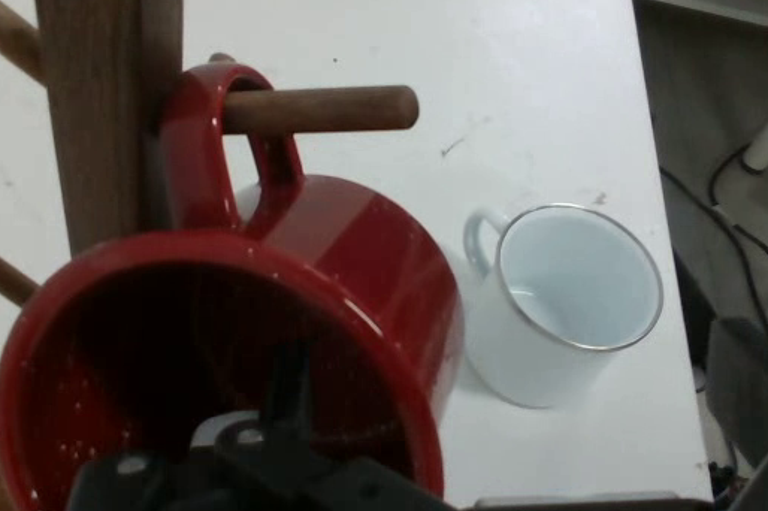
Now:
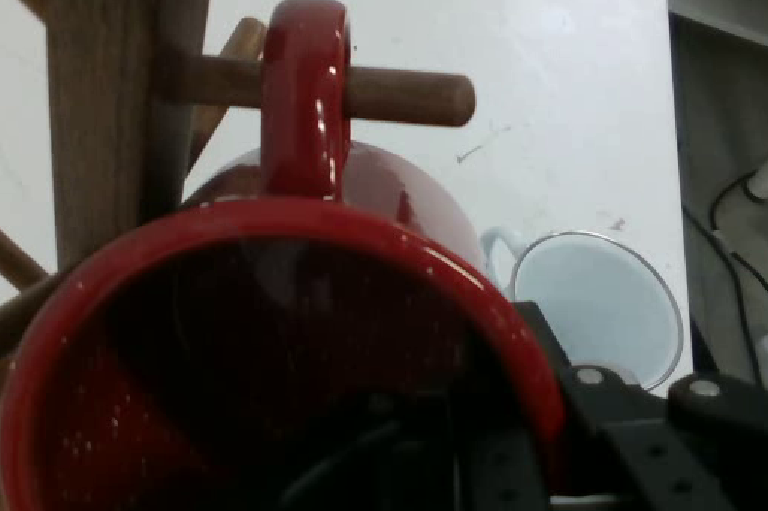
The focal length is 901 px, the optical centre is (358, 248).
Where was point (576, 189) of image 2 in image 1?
[556, 169]
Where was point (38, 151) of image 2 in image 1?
[49, 184]
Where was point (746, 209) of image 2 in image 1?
[744, 182]
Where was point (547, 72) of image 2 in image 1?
[520, 64]
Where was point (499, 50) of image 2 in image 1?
[472, 48]
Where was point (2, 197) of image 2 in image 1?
[20, 229]
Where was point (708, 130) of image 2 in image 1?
[699, 109]
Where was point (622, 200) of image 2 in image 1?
[602, 176]
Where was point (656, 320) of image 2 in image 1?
[637, 279]
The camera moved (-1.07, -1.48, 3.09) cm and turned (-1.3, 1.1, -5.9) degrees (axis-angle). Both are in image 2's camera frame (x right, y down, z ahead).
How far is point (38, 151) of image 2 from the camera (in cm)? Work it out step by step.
Same point in image 1: (49, 184)
Lens distortion: small
Without the rotation = (49, 184) rotated by (1.3, -1.1, 5.9) degrees = (38, 130)
Disparity in y = 130 - 151 = -21 px
Pixels from centre = 130 - 248 = -118 px
Depth = (focal length * move down - pixels from centre * move ahead) / disparity = (901 * (-1.48) - (-118) * 3.09) / (-21) = (-1333.48 - (-364.62)) / (-21) = -968.86 / (-21) = 46.1 cm
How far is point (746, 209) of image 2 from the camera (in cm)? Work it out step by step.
Same point in image 1: (744, 182)
Lens distortion: small
Without the rotation = (744, 182) rotated by (1.3, -1.1, 5.9) degrees = (730, 201)
Disparity in x = 730 - 746 = -16 px
Pixels from centre = 730 - 358 = 372 px
Depth = (focal length * move right - pixels from centre * move ahead) / disparity = (901 * (-1.07) - 372 * 3.09) / (-16) = (-964.07 - 1149.48) / (-16) = -2113.55 / (-16) = 132.1 cm
